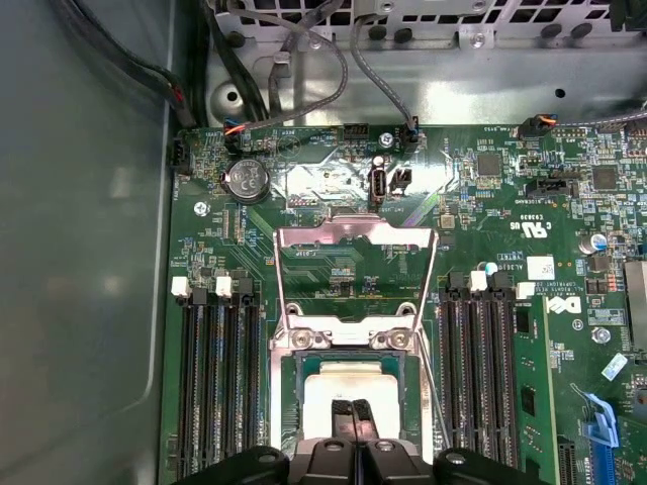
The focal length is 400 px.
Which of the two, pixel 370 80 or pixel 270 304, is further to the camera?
pixel 370 80

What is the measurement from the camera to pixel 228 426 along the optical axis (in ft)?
0.612

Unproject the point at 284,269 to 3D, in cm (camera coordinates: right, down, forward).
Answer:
(-1.9, 1.1, 19.8)

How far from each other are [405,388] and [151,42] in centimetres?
20.3

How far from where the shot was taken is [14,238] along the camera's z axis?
10.6 cm

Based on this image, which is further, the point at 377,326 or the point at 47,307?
the point at 377,326

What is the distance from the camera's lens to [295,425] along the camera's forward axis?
18.6 cm

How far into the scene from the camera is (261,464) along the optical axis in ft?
0.304

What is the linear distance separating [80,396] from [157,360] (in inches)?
2.14

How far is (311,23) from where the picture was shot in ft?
0.710

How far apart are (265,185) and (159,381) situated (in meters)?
0.108

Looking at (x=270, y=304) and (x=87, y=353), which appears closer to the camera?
(x=87, y=353)

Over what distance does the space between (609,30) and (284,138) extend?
0.632ft

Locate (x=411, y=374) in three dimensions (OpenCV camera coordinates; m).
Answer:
(0.041, 0.060, 0.187)

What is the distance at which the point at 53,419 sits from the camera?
0.121 metres

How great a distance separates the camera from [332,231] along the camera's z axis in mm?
146

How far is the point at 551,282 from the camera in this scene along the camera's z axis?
0.636 ft
